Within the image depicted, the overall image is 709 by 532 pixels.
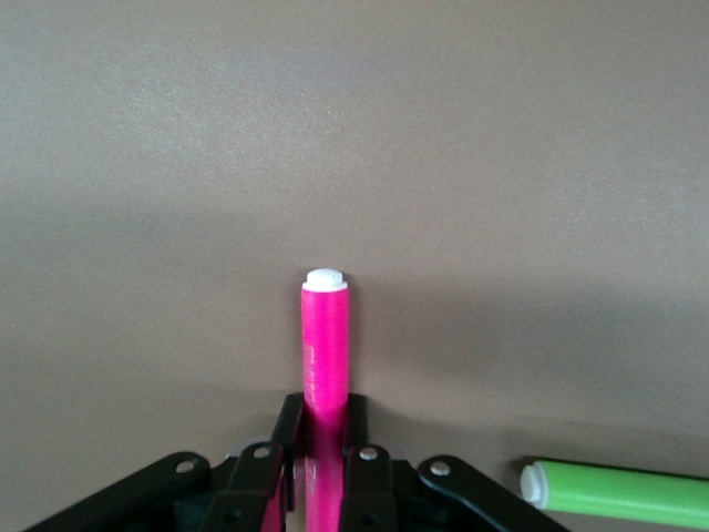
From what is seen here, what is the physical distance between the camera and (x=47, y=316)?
0.531 ft

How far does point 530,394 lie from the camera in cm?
15.3

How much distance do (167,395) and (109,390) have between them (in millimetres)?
23

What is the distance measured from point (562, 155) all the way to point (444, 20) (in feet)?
0.195

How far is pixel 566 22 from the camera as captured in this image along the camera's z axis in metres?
0.138

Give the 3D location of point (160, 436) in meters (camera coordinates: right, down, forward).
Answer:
(-0.076, 0.065, 0.164)

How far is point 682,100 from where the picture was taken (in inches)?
5.46

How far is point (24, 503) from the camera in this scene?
0.172 meters

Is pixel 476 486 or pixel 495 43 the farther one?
pixel 495 43

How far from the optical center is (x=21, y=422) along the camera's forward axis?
0.168m

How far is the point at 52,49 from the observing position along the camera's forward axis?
15.0 centimetres

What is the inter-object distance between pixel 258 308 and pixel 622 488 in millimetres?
143

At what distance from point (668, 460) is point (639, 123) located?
119 mm

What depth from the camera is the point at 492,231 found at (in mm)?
148

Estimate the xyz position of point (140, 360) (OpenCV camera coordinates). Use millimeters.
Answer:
(-82, 35, 161)

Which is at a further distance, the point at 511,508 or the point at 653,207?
the point at 653,207

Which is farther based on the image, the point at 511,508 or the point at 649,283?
the point at 649,283
